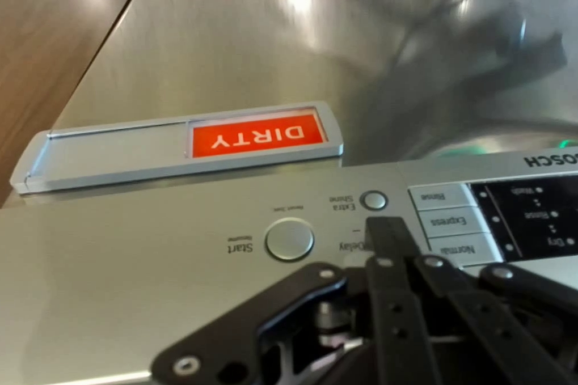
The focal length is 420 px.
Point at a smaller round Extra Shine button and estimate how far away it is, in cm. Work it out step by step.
Location: (374, 201)
Opposite edges: (359, 200), (388, 200)
Apparent size = 388 - 359 = 29 px
Physical size ~ 1.3 cm
Depth = focal length * physical size / apparent size = 420 * 1.3 / 29 = 18.8 cm
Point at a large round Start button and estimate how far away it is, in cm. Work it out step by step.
Location: (289, 238)
Opposite edges: (264, 239), (313, 239)
Apparent size = 313 - 264 = 49 px
Physical size ~ 2.2 cm
Depth = focal length * physical size / apparent size = 420 * 2.2 / 49 = 18.9 cm
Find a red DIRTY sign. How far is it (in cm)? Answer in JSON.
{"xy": [258, 134], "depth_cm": 24.7}
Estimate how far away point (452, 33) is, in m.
0.408
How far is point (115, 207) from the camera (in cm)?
20.2
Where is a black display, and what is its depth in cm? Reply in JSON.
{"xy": [577, 216], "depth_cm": 19.2}
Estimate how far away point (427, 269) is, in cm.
12.5
